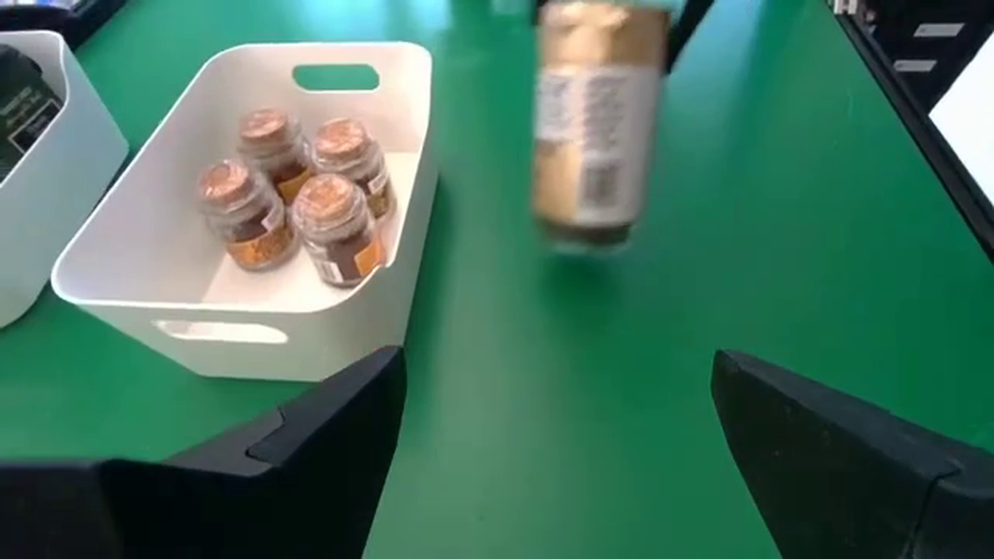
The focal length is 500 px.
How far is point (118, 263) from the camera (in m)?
0.24
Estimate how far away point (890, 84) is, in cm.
39.4
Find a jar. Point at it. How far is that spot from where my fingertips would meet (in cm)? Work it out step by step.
Where the fingertips would meet: pixel (547, 372), depth ≈ 11.0 cm
Jar: pixel (598, 126), depth ≈ 22.0 cm
Ahead = object depth − fingertip depth = 22.0 − 11.0 = 11.0 cm
Right of the fingertips ≈ 3.3 cm
Down from the fingertips ≈ -8.9 cm
Total distance = √(ahead² + right² + down²) = √(11.0² + 3.3² + (-8.9)²) = 14.5 cm
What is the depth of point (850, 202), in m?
0.32
